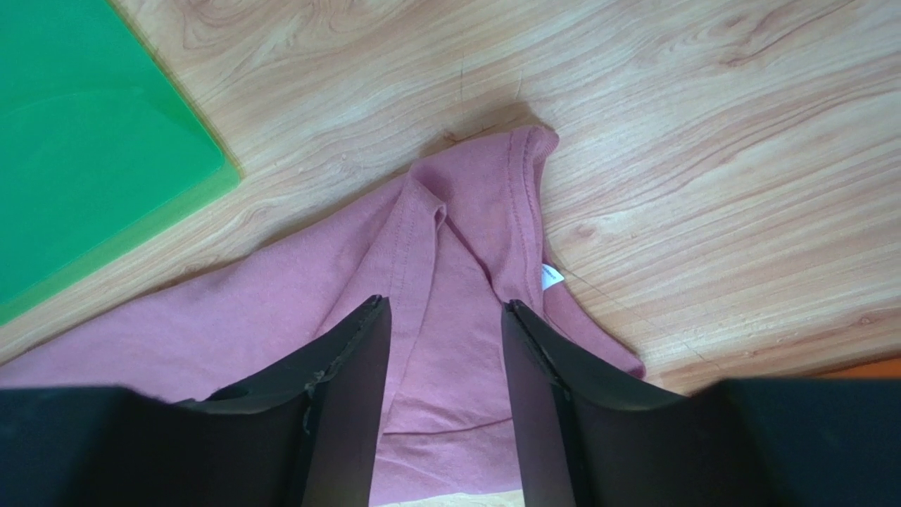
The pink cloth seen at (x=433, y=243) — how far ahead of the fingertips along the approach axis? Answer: Approximately 0.072 m.
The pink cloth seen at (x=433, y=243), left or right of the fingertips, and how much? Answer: 0.005 m left.
